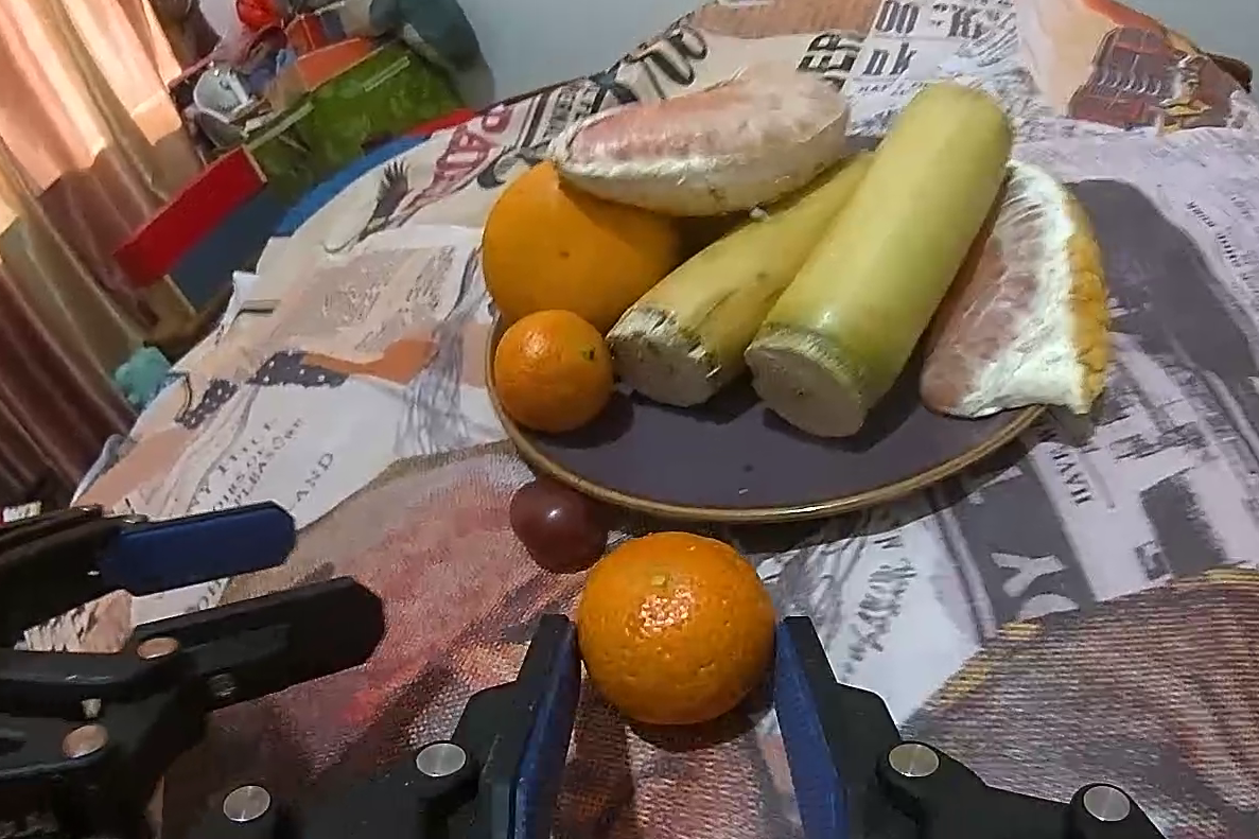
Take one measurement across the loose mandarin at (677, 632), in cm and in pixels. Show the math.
Physical size ≈ 3.7 cm
Opposite edges: (658, 533), (696, 725)
Size in the image = √((696 - 658)² + (725 - 533)²) = 196 px
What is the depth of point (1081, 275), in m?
0.134
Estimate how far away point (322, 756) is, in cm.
13.5
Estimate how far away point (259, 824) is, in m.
0.060
